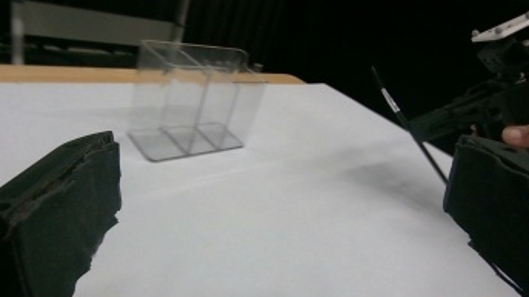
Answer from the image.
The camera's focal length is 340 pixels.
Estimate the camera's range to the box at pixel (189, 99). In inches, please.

About 12.2 inches from the camera.

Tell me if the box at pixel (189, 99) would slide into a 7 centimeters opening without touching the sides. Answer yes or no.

no

